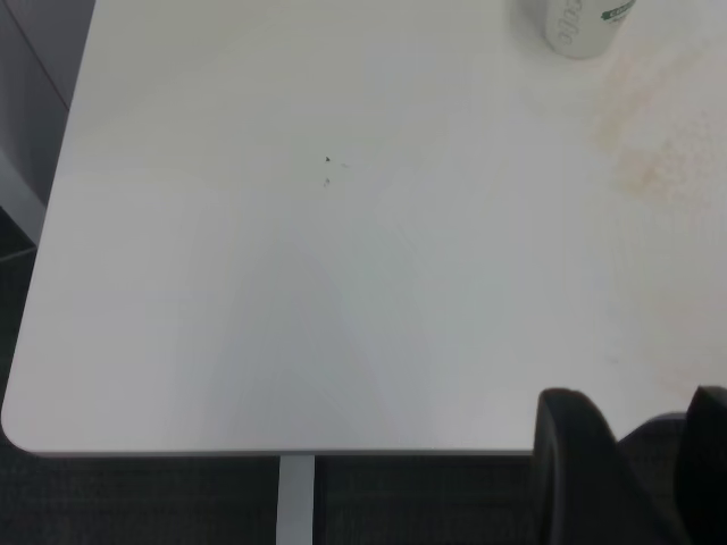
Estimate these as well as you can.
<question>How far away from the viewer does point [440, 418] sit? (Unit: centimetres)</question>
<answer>47.4 centimetres.</answer>
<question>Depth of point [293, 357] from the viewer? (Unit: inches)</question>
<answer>19.5 inches.</answer>
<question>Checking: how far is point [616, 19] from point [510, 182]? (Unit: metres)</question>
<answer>0.164 metres.</answer>
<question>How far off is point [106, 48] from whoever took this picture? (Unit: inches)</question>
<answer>24.7 inches.</answer>
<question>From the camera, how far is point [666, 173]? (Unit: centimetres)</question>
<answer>55.9 centimetres.</answer>
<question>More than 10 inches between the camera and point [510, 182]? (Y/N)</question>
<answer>Y.</answer>
